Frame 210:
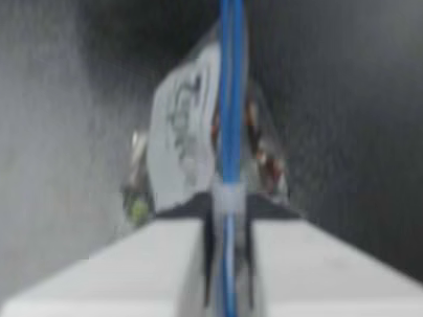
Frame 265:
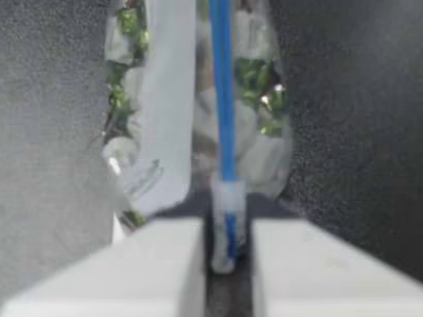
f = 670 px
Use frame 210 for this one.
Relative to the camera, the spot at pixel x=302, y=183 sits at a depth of 307 millimetres.
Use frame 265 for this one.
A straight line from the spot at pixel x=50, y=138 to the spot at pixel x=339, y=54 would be 135 millimetres long.
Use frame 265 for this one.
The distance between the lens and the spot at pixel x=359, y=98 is 303 millimetres.
